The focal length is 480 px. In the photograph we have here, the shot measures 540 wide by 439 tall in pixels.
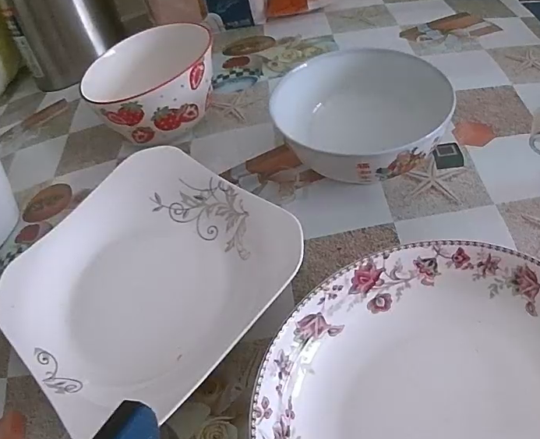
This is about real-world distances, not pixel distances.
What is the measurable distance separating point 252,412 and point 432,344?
97 millimetres

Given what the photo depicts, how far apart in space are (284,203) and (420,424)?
0.166 meters

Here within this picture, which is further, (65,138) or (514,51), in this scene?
(65,138)

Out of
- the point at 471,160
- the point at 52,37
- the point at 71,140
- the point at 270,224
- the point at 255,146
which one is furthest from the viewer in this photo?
the point at 52,37

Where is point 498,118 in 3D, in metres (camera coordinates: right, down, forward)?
(0.170, -0.081, 0.328)

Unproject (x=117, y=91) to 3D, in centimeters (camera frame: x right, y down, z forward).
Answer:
(-13.8, -11.4, 40.1)

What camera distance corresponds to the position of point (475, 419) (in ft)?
0.634

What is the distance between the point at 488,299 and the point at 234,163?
0.664ft

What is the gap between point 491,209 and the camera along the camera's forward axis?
27.5 centimetres

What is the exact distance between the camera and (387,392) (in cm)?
21.3

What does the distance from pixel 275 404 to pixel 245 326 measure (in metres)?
0.041

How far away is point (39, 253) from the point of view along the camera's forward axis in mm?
300

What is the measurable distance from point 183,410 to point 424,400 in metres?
0.124

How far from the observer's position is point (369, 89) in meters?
0.323

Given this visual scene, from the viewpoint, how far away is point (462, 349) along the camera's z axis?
21.8 centimetres

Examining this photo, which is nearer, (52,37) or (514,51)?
(514,51)

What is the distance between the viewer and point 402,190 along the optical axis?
0.300 meters

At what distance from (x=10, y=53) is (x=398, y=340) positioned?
56.5cm

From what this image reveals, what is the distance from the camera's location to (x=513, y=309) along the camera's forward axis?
220 mm

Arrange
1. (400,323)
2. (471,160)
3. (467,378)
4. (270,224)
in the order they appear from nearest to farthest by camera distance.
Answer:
(467,378), (400,323), (270,224), (471,160)

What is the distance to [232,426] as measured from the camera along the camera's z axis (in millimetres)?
225

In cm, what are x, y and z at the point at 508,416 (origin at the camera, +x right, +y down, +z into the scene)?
(11.0, 9.2, 19.0)

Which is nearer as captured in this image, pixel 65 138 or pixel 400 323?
pixel 400 323
